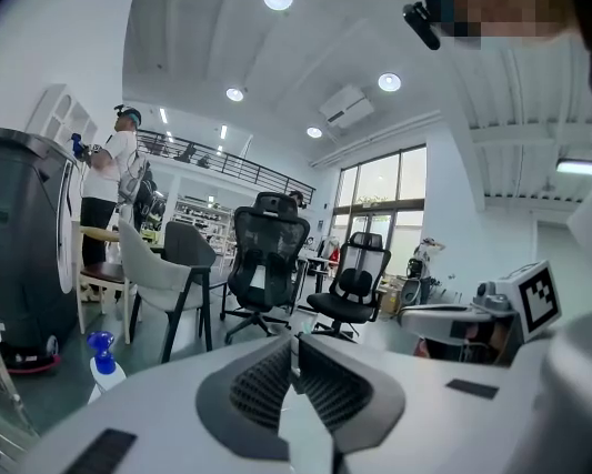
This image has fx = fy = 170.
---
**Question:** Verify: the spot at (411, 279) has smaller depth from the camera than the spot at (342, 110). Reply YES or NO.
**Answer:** YES

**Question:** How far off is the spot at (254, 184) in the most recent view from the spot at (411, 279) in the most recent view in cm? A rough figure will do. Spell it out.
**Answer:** Five hundred twenty-five centimetres

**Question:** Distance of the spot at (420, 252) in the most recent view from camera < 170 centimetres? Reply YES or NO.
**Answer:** NO

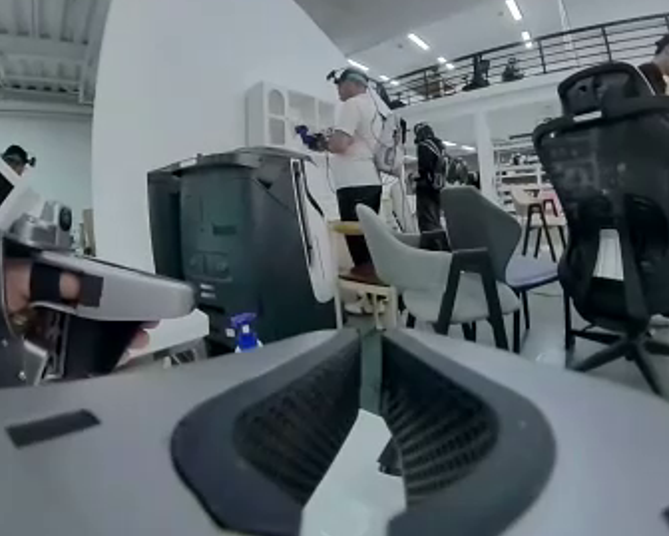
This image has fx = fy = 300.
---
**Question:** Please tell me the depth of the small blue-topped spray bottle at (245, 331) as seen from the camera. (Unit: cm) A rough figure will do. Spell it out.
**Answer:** Forty-seven centimetres

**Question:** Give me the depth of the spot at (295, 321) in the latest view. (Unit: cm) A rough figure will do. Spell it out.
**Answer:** One hundred forty-six centimetres

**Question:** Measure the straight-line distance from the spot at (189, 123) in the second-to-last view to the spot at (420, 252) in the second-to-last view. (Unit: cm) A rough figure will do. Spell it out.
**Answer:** Seven hundred twenty-seven centimetres

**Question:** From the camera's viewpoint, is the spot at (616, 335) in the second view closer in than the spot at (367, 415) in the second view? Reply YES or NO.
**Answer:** NO

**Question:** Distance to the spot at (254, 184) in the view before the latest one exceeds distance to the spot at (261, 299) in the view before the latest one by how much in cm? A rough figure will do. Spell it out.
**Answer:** Four hundred fifty-four centimetres

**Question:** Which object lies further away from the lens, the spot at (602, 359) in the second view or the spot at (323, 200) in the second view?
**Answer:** The spot at (323, 200) in the second view

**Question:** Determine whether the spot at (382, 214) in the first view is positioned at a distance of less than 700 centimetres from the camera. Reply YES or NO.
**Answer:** YES

